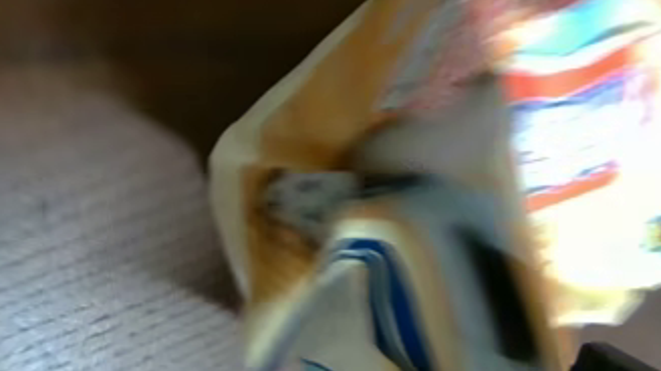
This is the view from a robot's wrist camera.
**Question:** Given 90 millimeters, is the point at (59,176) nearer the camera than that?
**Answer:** no

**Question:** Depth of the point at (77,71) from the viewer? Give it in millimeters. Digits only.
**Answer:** 127

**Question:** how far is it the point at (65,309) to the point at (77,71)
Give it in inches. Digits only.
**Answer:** 2.1

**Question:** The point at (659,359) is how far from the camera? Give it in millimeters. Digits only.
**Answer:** 278

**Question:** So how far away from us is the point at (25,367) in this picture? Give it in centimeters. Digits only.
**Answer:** 13.7

